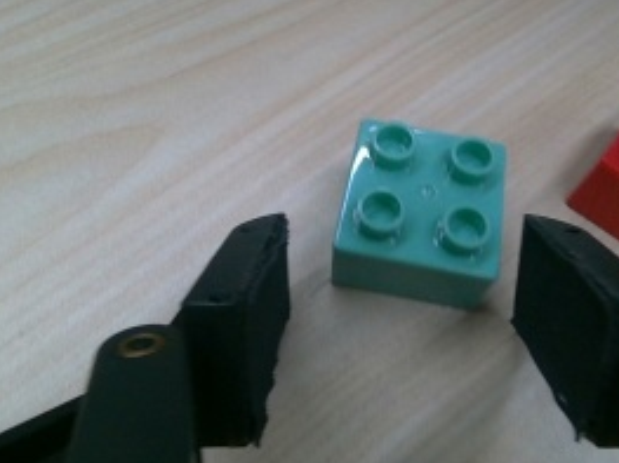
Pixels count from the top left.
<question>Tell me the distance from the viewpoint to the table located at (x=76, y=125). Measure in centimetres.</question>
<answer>About 13.4 centimetres.</answer>
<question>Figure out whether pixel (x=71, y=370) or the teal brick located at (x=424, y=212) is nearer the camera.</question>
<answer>Pretty sure it's the teal brick located at (x=424, y=212).</answer>
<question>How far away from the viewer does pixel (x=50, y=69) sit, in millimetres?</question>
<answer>The camera is 143 millimetres from pixel (x=50, y=69).</answer>
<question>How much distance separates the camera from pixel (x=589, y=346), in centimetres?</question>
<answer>Maybe 6.7 centimetres.</answer>
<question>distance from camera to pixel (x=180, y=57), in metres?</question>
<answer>It's about 0.144 metres away.</answer>
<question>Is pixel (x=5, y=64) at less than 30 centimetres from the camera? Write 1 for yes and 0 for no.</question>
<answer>1</answer>
